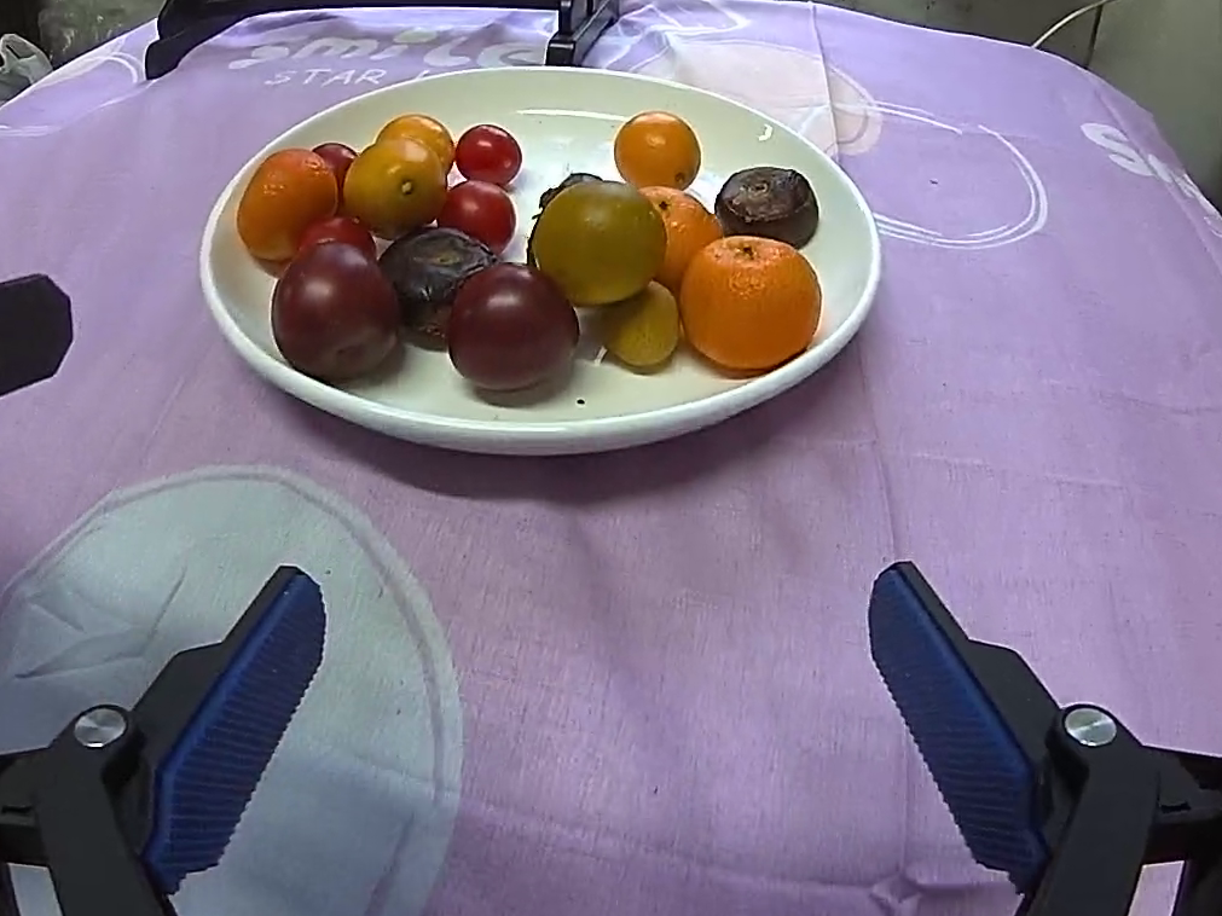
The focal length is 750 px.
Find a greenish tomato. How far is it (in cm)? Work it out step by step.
Location: (597, 242)
Edge pixels: (547, 192), (647, 285)
Span in the image = √((647 − 547)² + (285 − 192)²) = 137 px
Physical span ≈ 4.2 cm
Distance = focal length × physical span / span in the image = 750 × 4.2 / 137 = 23.0 cm
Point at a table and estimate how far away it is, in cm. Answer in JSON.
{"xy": [1079, 395], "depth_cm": 23.7}
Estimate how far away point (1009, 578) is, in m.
0.186
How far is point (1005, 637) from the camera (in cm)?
17.2
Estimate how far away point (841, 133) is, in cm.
37.8
